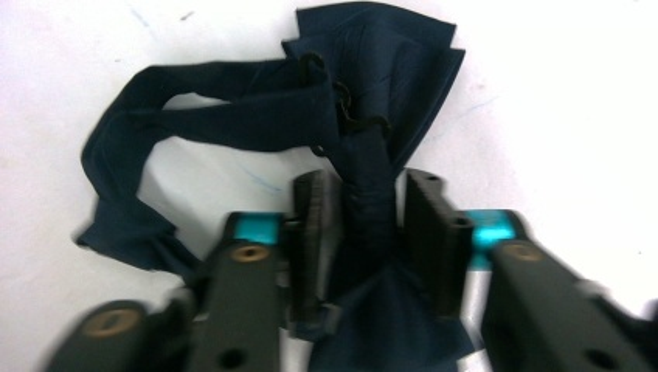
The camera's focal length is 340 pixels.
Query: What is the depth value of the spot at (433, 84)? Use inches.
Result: 3.5 inches
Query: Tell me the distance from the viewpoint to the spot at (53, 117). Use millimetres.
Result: 106 millimetres
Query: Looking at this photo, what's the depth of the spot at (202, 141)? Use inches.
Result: 4.1 inches
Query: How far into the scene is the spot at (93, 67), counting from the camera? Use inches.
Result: 4.2 inches
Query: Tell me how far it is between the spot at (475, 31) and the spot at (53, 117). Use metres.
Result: 0.138 metres
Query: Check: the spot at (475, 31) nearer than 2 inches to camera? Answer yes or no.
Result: no
